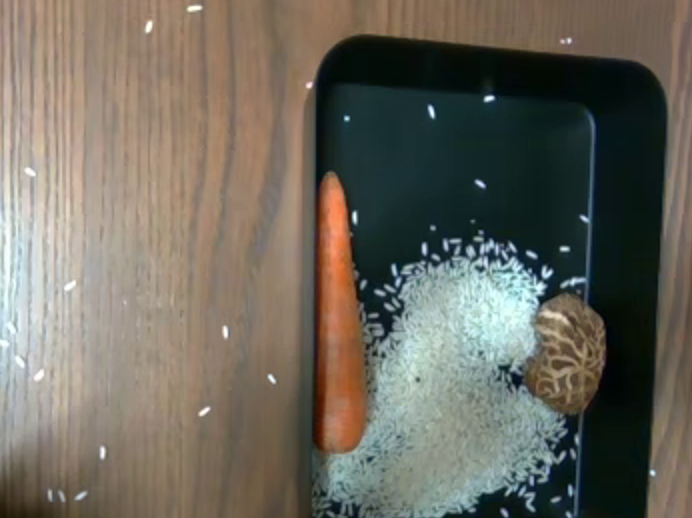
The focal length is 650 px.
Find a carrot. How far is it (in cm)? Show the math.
Location: (343, 391)
Edges: (339, 451), (343, 189)
Size in pixels = sqrt((343 - 339)**2 + (451 - 189)**2) = 262 px
Actual size ~ 12.7 cm
Depth = focal length * actual size / size in pixels = 650 * 12.7 / 262 = 31.5 cm
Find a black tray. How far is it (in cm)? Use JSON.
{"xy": [561, 141], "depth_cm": 35.4}
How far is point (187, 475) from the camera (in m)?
0.33
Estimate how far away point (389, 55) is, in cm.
30.7
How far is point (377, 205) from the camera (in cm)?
33.3
